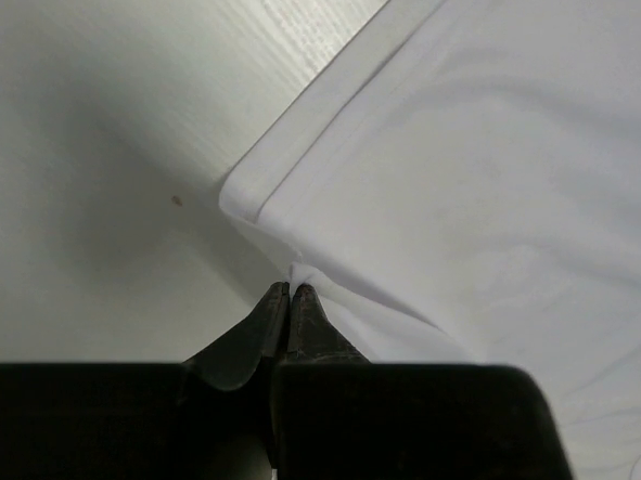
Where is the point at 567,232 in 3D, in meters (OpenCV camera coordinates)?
(0.158, -0.005, 0.275)

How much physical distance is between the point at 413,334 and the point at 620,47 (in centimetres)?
19.7

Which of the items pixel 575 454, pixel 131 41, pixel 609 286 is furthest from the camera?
pixel 575 454

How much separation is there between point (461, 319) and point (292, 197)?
149 millimetres

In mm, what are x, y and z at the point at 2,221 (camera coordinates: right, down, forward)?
(-147, -9, 192)

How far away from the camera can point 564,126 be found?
0.789 ft

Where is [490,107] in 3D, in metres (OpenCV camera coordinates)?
(0.089, -0.069, 0.225)

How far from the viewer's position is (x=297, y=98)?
20.0 cm

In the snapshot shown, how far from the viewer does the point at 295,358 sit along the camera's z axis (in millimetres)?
82

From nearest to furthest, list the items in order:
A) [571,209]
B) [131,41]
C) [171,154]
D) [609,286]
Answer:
[131,41], [171,154], [571,209], [609,286]

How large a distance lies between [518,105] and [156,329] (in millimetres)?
232

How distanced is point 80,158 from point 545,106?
0.774 feet

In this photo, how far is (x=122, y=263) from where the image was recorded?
214 millimetres

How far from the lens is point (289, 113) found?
20.1 cm

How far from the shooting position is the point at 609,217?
10.96 inches

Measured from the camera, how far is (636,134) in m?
0.256

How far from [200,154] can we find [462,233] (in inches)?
6.16

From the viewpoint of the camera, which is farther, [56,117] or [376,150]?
[376,150]

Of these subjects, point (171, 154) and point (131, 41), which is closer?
point (131, 41)

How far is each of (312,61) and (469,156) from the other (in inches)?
3.94

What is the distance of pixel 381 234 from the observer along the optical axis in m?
0.243

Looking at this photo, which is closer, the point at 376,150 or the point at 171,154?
the point at 171,154

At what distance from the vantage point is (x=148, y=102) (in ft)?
0.606
